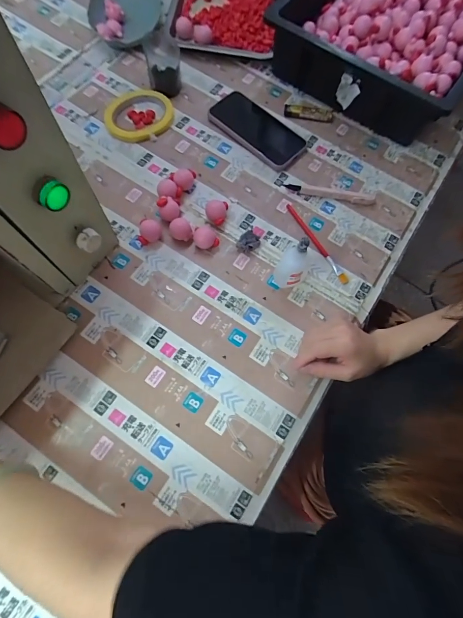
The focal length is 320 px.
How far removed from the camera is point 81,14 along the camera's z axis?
60.8 centimetres

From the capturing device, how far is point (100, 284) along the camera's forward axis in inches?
16.60

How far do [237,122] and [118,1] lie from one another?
1.178 ft

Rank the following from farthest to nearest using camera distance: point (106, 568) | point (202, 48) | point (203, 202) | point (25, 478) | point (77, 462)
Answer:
point (202, 48), point (203, 202), point (77, 462), point (25, 478), point (106, 568)

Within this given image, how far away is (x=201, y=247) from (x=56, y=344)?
21.8 cm

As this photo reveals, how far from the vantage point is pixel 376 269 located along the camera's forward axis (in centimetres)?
45.5

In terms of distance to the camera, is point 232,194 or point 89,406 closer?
point 89,406

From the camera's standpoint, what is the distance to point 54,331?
38.7 cm

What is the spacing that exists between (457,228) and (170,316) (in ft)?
5.51

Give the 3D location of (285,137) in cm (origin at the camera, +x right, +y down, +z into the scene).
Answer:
(8.8, -27.8, 51.6)

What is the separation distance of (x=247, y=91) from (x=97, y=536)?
2.118ft

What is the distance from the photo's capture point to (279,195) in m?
0.49

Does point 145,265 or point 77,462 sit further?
point 145,265

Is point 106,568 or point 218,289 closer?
point 106,568

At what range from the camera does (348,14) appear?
1.763 ft

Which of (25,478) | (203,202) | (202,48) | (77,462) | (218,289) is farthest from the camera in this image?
(202,48)

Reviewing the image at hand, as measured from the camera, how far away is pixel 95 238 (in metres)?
0.36

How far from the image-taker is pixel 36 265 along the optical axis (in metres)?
0.34

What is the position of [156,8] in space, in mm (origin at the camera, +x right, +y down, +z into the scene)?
(-147, -587, 623)

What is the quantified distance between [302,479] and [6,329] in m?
0.42

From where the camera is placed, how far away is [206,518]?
1.107 feet

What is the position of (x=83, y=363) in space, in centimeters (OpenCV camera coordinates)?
(-18.0, 6.6, 38.8)

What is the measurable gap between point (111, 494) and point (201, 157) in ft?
1.56
